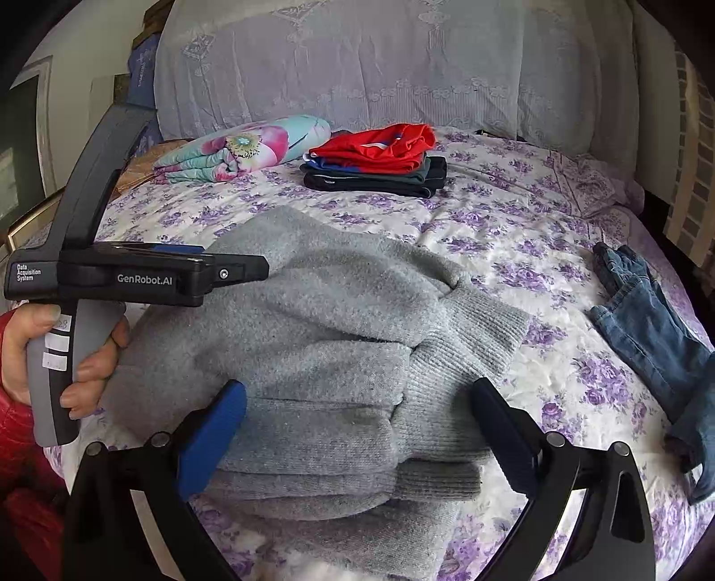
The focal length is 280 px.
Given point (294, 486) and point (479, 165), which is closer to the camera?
point (294, 486)

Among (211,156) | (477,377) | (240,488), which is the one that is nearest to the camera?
(240,488)

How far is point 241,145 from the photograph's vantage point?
0.508 meters

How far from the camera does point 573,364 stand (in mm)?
170

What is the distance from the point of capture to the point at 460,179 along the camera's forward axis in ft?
1.789

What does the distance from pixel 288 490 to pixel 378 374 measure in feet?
0.186

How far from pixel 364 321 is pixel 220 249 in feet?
0.454

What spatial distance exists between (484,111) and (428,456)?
0.820 meters

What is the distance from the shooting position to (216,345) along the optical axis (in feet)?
0.396

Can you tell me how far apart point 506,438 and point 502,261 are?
0.273 metres

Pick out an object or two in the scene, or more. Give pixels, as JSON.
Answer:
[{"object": "pale lilac lace-patterned cloth", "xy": [380, 67]}, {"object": "pale wall", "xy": [76, 99]}]

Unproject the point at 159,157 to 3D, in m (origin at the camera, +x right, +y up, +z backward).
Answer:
(-0.721, 0.535, -0.688)

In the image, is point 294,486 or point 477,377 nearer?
point 294,486

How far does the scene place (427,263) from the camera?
0.521ft

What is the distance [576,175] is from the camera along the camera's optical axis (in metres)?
0.511

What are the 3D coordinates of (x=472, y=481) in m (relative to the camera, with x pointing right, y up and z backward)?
(0.043, -0.067, -0.082)

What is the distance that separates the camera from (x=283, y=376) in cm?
10.6

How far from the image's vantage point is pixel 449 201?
0.451 meters
